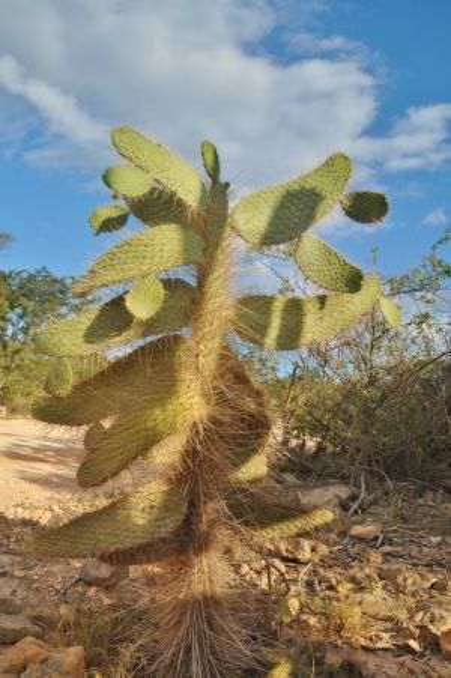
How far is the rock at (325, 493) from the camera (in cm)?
462.5
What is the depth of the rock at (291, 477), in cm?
547.1
